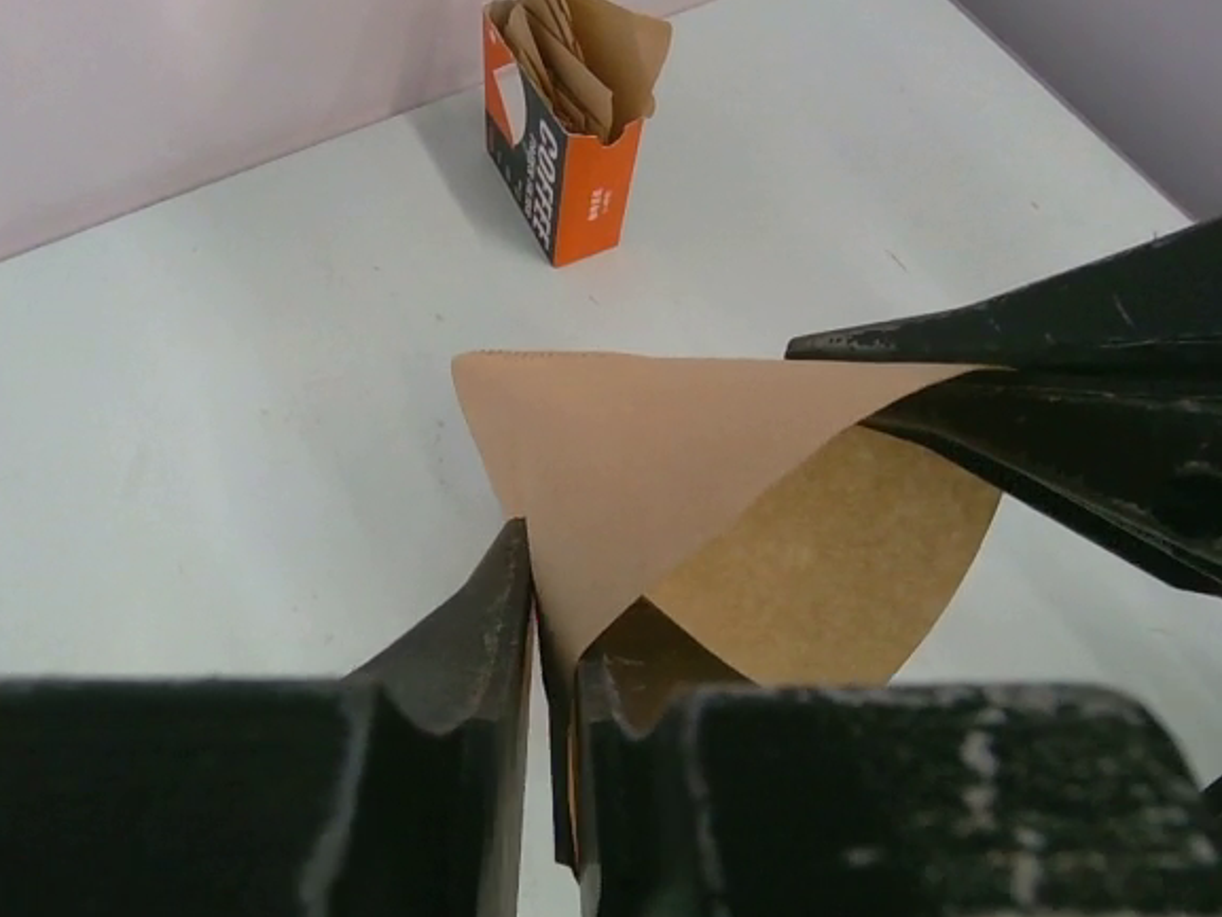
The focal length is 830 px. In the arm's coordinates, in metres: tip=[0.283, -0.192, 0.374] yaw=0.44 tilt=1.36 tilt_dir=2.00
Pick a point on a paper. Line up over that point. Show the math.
Paper: at (710, 488)
Spot straight below the gripper: (549, 540)
Gap right in the image ≈ 0.019 m
Gap up in the image ≈ -0.009 m (measured in the arm's xy plane; from this camera angle, the point appears above the landing spot)
Image right, in the arm's axes = (cos(yaw), sin(yaw)) = (cos(0.44), sin(0.44)) = (0.905, 0.426)
Image up, in the arm's axes = (-sin(yaw), cos(yaw)) = (-0.426, 0.905)
Move = gap right · image right + gap up · image up = 0.019 · (0.905, 0.426) + (-0.009) · (-0.426, 0.905) = (0.021, 0.000) m
Goal = tip + move = (0.283, -0.192) + (0.021, 0.000) = (0.304, -0.192) m
Length of the move = √(0.021² + 0.000²) = 0.021 m
Already lined up (within 0.02 m)? 0.021 ≥ 0.02, so no
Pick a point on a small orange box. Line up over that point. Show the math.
Small orange box: at (568, 181)
Spot straight below the gripper: (549, 540)
Gap right in the image ≈ 0.019 m
Gap up in the image ≈ 0.349 m
Image right, in the arm's axes = (cos(yaw), sin(yaw)) = (cos(0.44), sin(0.44)) = (0.905, 0.426)
Image up, in the arm's axes = (-sin(yaw), cos(yaw)) = (-0.426, 0.905)
Move = gap right · image right + gap up · image up = 0.019 · (0.905, 0.426) + 0.349 · (-0.426, 0.905) = (-0.131, 0.324) m
Goal = tip + move = (0.283, -0.192) + (-0.131, 0.324) = (0.152, 0.132) m
Length of the move = √((-0.131)² + 0.324²) = 0.349 m
Already lined up (within 0.02 m)? 0.349 ≥ 0.02, so no
